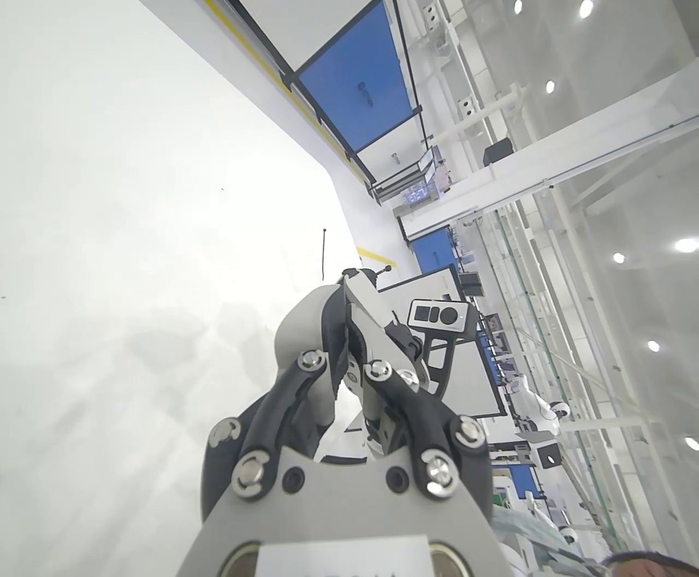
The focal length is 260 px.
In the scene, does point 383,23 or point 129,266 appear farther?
point 383,23

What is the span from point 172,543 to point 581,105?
5174 millimetres

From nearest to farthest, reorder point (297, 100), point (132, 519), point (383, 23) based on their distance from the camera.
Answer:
point (132, 519), point (383, 23), point (297, 100)

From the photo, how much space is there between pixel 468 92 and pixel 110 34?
5.217m

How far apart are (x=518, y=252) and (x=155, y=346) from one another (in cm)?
541.9

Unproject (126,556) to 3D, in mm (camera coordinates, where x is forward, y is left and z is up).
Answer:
(138, 131, -150)

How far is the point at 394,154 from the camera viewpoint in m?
3.025

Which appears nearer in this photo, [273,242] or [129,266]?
[129,266]

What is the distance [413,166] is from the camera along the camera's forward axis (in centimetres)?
316.8

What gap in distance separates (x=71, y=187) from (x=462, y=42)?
20.233 feet

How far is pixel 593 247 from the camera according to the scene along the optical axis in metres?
3.854

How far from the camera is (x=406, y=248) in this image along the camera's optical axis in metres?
4.033

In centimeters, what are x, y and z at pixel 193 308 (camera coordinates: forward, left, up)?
(22.8, 14.4, -0.4)

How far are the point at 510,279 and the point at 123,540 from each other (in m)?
5.382

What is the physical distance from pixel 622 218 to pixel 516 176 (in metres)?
1.712

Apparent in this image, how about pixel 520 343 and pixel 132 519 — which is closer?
pixel 132 519

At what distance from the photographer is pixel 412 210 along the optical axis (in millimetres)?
3818

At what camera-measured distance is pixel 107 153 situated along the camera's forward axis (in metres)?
0.203

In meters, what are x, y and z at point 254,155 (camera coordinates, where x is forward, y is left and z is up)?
(0.391, 0.147, 0.239)

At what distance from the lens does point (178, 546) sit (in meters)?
0.161

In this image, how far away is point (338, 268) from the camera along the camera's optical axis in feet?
1.743

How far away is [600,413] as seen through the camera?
4.153 metres

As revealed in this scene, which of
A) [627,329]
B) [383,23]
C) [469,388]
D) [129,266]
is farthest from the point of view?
[627,329]
